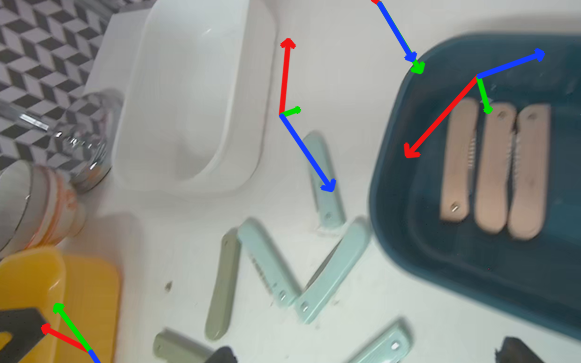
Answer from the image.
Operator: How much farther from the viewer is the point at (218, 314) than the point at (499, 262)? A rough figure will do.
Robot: 105mm farther.
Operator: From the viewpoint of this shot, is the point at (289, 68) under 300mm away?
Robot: No.
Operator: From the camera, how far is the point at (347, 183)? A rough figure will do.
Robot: About 295mm.
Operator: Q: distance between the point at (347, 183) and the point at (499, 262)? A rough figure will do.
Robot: Best guess: 139mm.
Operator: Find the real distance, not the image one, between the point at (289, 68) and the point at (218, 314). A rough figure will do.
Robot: About 257mm apart.
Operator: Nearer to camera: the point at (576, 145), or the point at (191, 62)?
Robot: I'd say the point at (576, 145).
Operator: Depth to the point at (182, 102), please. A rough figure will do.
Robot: The camera is 435mm from the point at (182, 102).
